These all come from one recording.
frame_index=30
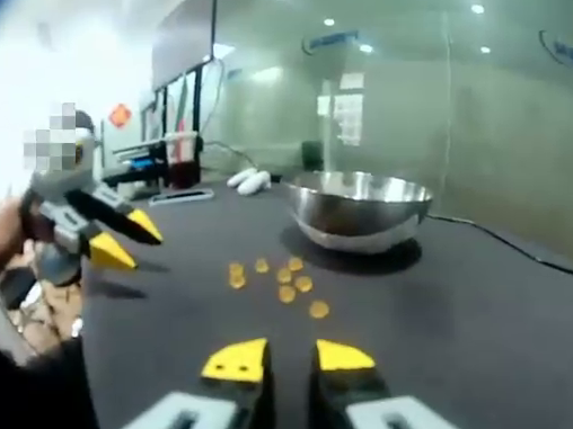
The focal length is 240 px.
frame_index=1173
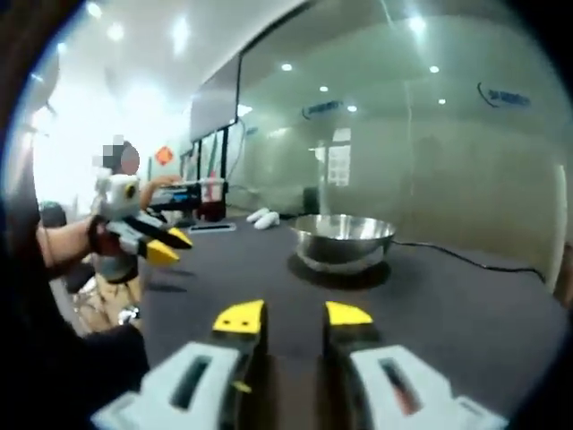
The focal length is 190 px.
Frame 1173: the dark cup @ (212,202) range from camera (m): 0.73
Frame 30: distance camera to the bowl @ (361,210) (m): 0.21
